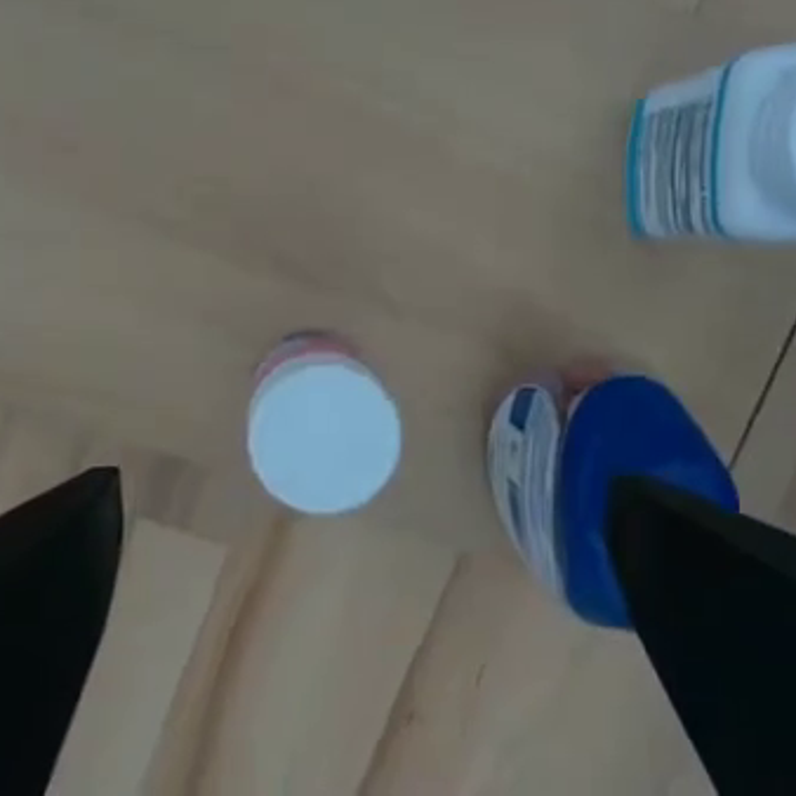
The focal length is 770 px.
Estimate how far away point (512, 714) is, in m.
0.344
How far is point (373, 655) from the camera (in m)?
0.334
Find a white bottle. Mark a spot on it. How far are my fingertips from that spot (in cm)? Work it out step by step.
Where the fingertips would meet: pixel (382, 512), depth ≈ 11.0 cm
White bottle: pixel (785, 149), depth ≈ 17.7 cm
Ahead = object depth − fingertip depth = 17.7 − 11.0 = 6.7 cm
Right of the fingertips ≈ 10.1 cm
Down from the fingertips ≈ -7.3 cm
Distance = √(ahead² + right² + down²) = √(6.7² + 10.1² + (-7.3)²) = 14.1 cm
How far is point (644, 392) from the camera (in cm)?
19.6
